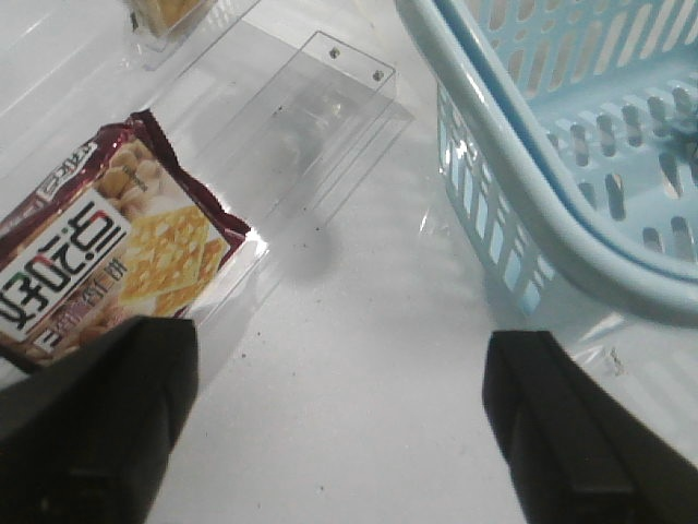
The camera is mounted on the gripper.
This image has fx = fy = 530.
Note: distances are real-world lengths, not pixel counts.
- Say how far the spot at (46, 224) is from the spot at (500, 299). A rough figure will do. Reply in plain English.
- The distance separating the spot at (46, 224) and the spot at (500, 299) is roughly 27 centimetres.
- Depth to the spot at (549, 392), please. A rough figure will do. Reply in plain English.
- The z-distance from the camera to the spot at (549, 392) is 9 centimetres.
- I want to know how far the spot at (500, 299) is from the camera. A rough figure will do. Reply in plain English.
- In camera coordinates, the spot at (500, 299) has a depth of 36 centimetres.
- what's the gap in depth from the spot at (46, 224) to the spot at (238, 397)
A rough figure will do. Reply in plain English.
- The offset in depth of the spot at (238, 397) relative to the spot at (46, 224) is 8 centimetres.
